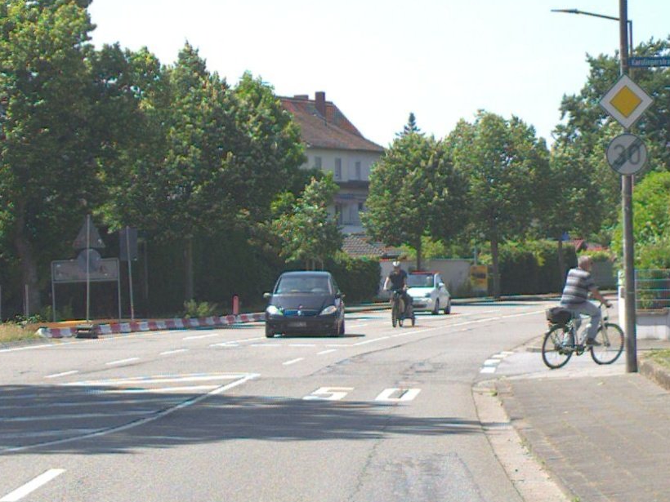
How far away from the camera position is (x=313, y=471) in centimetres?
2153

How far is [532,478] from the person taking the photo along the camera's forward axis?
20947 mm

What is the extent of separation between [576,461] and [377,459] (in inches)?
75.7

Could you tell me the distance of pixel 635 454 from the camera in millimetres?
22193

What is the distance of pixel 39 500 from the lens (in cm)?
1872

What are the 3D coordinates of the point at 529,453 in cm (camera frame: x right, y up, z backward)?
(170, -176, -2449)

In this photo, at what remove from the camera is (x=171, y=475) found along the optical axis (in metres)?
21.1

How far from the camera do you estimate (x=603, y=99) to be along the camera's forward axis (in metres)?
39.9

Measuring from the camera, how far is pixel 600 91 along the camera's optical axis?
3961cm

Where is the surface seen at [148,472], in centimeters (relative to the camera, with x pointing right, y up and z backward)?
(-143, -168, -2137)

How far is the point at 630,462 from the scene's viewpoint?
21335 mm

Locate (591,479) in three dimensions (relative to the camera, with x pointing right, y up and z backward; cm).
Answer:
(184, -162, -1998)

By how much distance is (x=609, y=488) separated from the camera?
19068 mm
